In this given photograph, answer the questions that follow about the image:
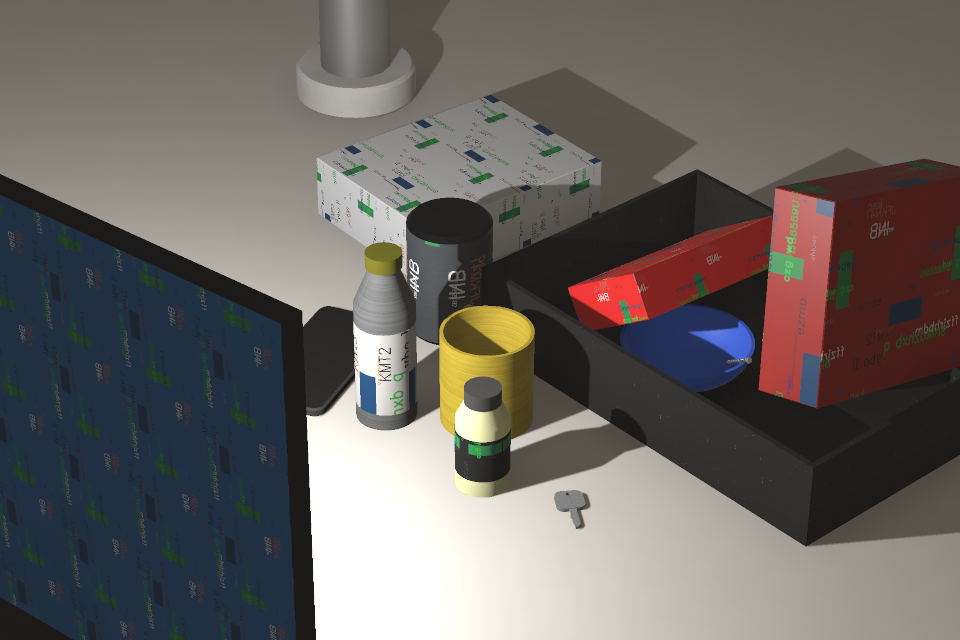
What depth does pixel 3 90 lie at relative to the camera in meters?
2.545

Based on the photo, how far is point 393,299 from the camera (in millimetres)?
1984

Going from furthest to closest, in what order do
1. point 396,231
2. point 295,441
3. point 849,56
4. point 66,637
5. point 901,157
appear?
point 849,56 > point 901,157 > point 396,231 > point 66,637 > point 295,441

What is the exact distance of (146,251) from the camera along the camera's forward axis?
143.1 cm

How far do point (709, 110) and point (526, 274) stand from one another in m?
0.444

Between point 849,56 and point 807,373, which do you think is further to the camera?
point 849,56

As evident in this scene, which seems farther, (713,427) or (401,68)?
(401,68)

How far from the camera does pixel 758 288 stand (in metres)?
2.225

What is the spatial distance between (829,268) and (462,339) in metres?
0.337

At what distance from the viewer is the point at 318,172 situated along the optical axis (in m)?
2.311

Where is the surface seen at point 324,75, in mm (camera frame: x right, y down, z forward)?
(-156, -245, 2499)

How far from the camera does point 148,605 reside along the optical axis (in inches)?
62.71

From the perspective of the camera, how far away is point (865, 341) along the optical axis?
6.327ft

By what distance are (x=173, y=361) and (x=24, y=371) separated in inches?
5.93

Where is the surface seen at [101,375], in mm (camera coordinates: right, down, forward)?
(-230, 34, 1514)

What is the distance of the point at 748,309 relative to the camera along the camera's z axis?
86.44 inches

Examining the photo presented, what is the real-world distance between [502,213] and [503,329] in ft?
0.726

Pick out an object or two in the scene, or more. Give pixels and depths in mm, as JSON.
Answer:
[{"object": "box", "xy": [674, 275], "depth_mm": 2072}, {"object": "bowl", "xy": [692, 345], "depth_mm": 2136}]
